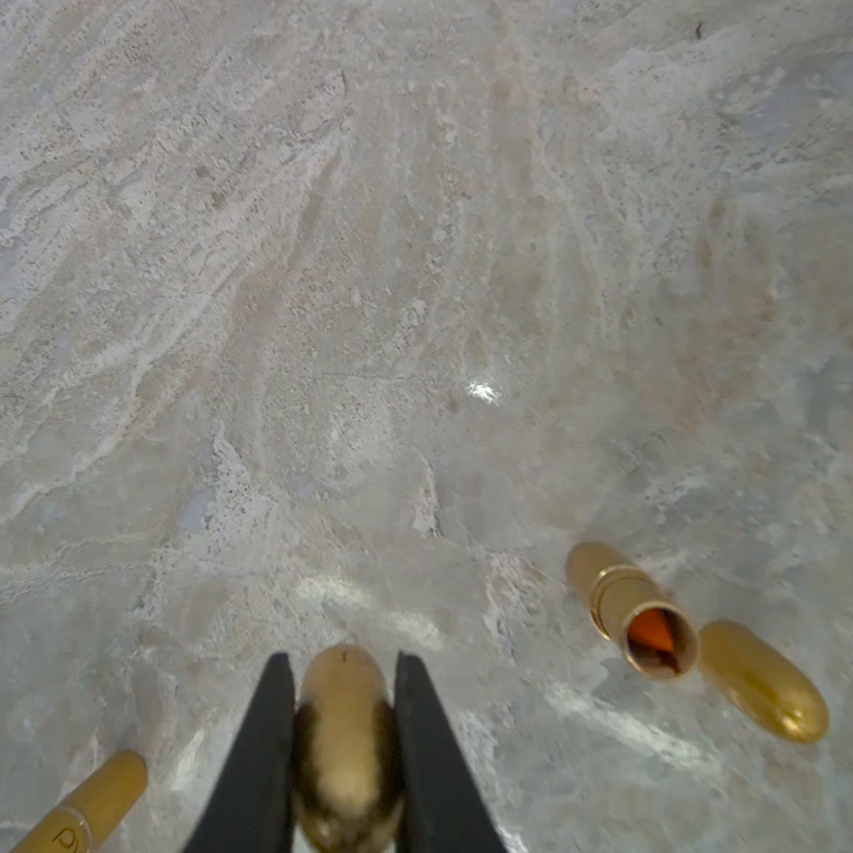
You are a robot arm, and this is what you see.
Operator: I need the width of the loose cap at (764, 693).
Robot: It's about 0.018 m across.
Operator: how far away is the orange stick at (648, 630) from the camera in this shot
Robot: Approximately 0.124 m.
Operator: Next, the distance between the rounded gold lipstick cap at (340, 693) and the loose cap at (764, 693).
Robot: I get 0.126 m.
